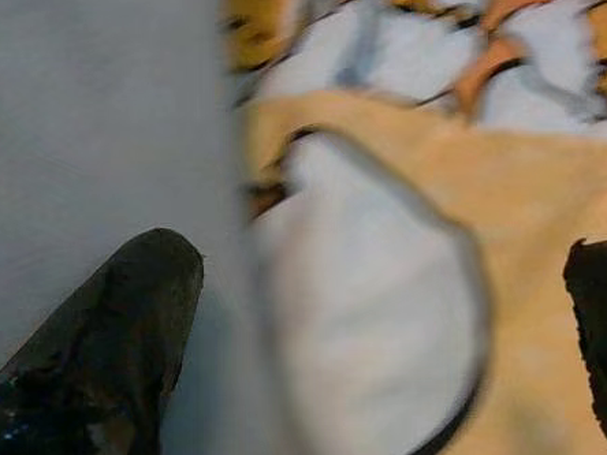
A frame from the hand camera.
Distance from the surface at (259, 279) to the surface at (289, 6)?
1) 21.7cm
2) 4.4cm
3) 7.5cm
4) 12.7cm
1)
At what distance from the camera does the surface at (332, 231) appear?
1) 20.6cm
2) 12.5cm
1)
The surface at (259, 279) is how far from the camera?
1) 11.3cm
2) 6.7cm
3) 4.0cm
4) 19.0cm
4)
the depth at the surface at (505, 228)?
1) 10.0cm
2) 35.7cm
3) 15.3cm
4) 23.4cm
4)
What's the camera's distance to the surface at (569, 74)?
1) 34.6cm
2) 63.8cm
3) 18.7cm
1)
